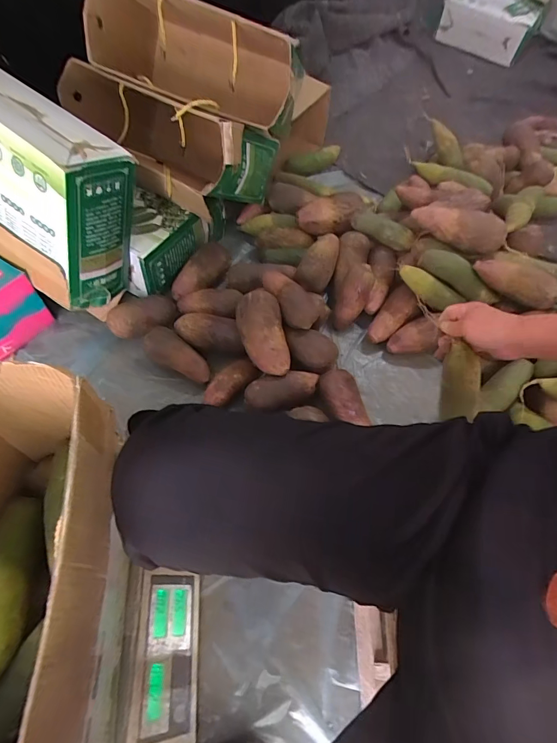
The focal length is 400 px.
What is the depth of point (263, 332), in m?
0.708
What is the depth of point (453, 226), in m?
0.778
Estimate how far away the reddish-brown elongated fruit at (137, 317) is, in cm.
80.8
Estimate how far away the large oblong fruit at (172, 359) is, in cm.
77.5
